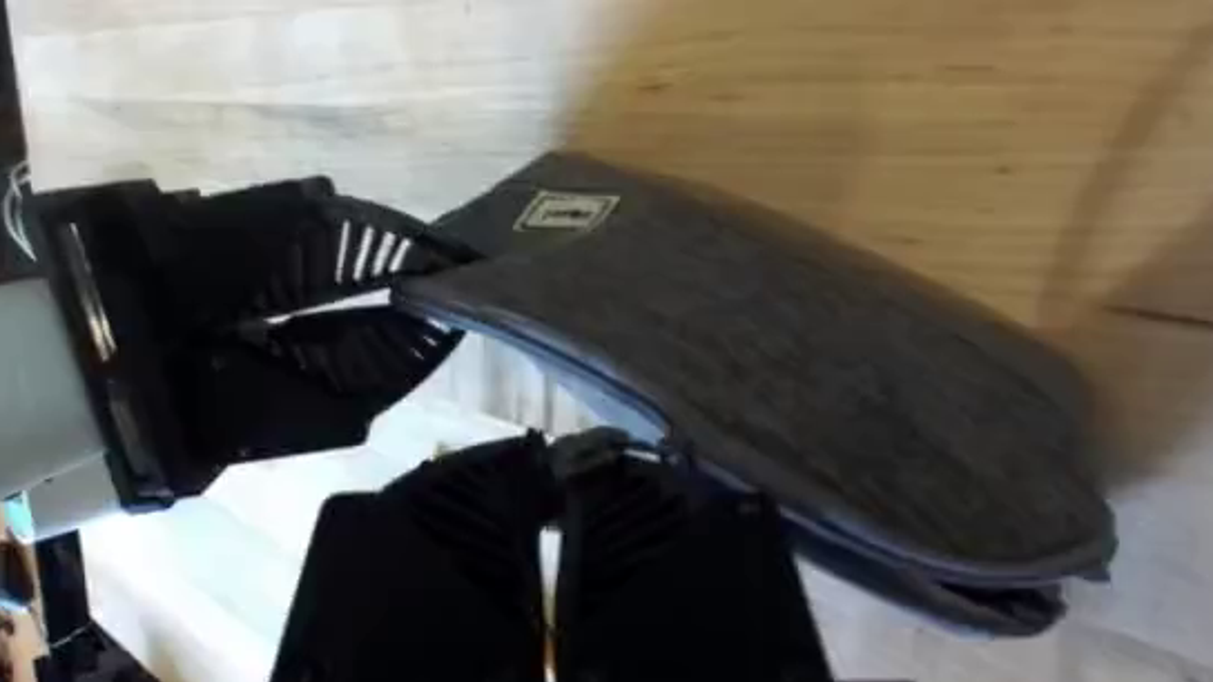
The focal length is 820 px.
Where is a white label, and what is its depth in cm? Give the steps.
Pixel: (563, 210)
Endpoints: (525, 210), (612, 210)
Apparent size = 612 - 525 = 87 px
True size ≈ 3.2 cm
Distance from the camera = focal length * true size / apparent size = 820 * 3.2 / 87 = 30.2 cm
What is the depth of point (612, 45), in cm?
31.2
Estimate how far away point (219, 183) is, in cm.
51.3
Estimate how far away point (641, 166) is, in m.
0.313
